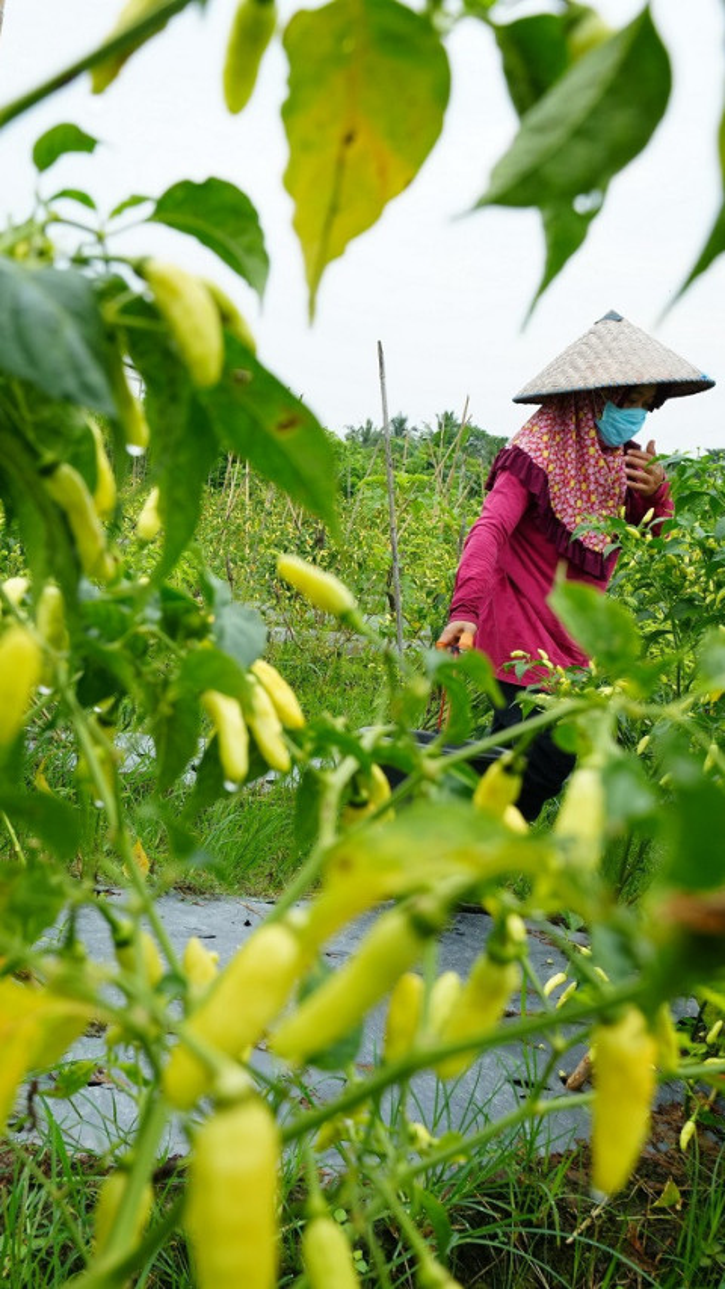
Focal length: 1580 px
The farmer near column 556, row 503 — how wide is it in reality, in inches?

16.3 in

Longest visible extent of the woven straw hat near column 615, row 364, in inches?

17.6 in

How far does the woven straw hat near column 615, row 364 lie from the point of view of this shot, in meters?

3.648 m

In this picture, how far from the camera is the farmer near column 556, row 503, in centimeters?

355.7 cm

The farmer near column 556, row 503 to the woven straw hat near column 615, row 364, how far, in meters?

0.372 m

